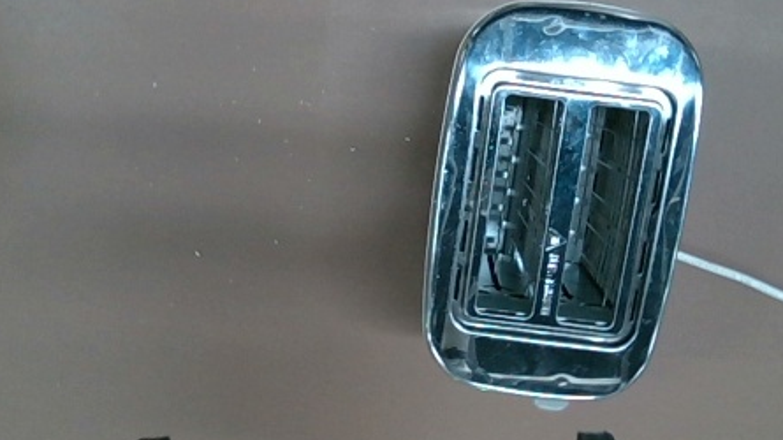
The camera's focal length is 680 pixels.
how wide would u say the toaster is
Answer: 0.158m
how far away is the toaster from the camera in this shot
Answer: 0.418m
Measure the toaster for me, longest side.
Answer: 0.246m
